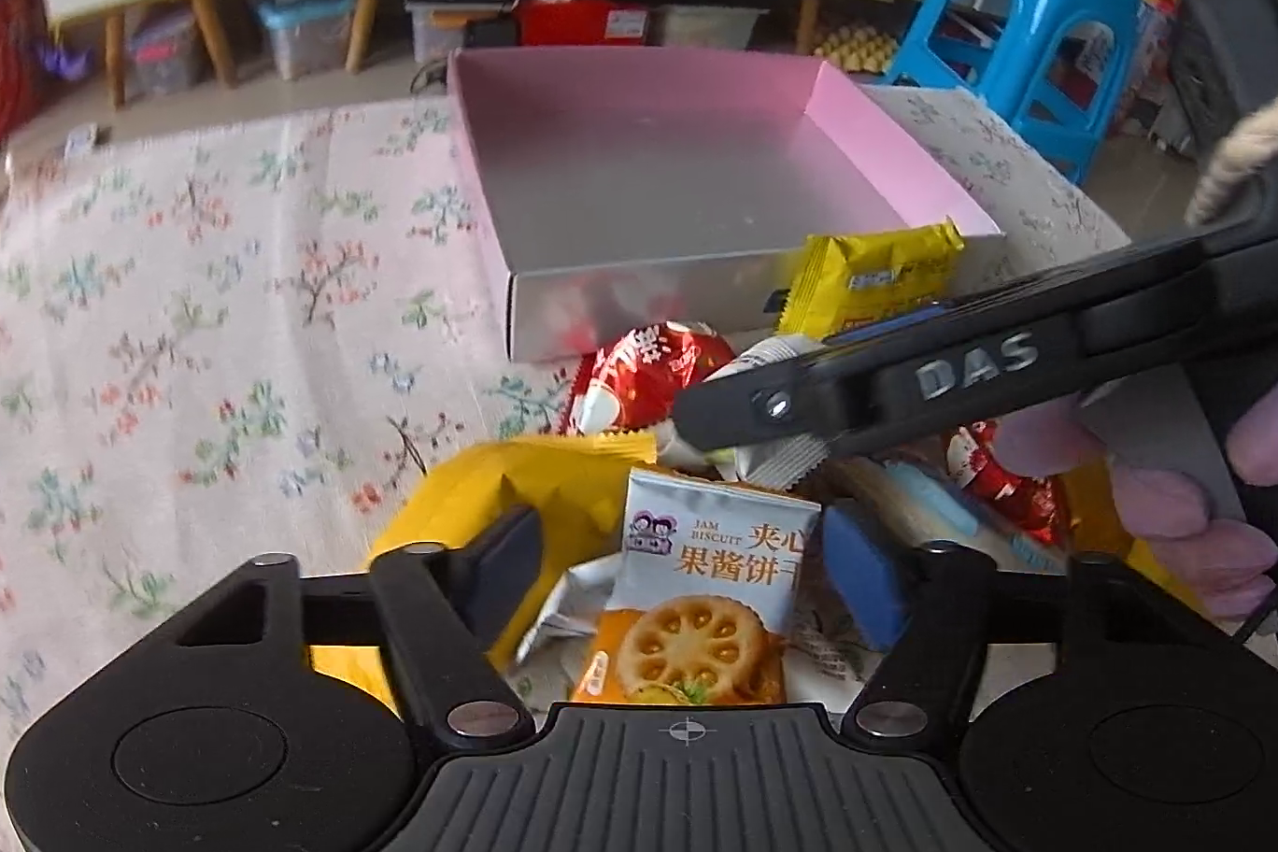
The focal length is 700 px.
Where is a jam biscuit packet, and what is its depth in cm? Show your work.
Location: (696, 623)
Endpoints: (616, 585), (792, 620)
Apparent size = sqrt((792 - 616)**2 + (620 - 585)**2) = 179 px
Physical size ~ 4.1 cm
Depth = focal length * physical size / apparent size = 700 * 4.1 / 179 = 16.0 cm
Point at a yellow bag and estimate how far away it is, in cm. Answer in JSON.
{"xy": [572, 479], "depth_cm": 18.9}
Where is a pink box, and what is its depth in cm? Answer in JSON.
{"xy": [639, 184], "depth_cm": 36.2}
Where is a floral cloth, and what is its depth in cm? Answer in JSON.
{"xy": [219, 348], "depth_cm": 24.1}
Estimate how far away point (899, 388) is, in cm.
12.5
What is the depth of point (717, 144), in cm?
41.0
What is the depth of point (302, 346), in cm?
25.2
